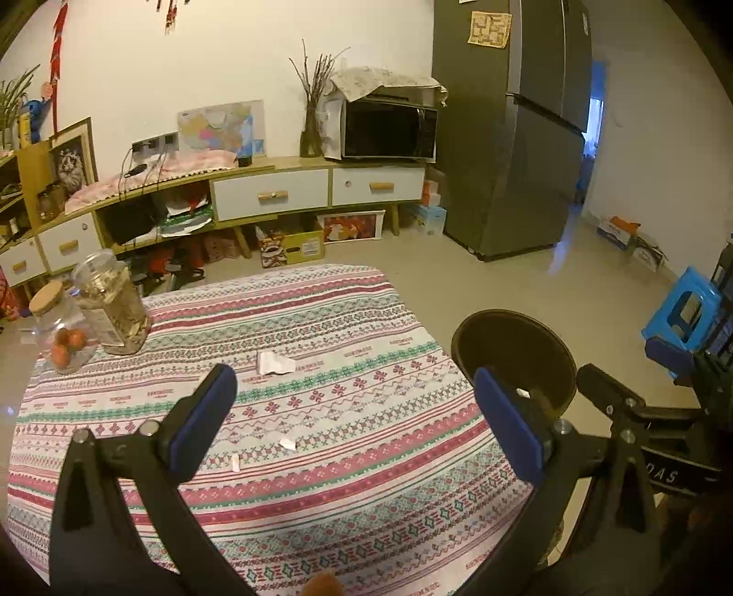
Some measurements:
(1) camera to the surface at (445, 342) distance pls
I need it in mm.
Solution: 830 millimeters
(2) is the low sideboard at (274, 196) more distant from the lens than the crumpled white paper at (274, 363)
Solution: yes
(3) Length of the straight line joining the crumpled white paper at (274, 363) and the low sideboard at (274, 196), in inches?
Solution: 33.7 inches
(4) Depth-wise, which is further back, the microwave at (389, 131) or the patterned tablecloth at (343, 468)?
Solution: the microwave
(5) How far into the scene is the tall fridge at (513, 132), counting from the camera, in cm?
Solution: 88.8 centimeters
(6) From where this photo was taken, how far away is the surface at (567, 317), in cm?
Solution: 94.2 centimeters
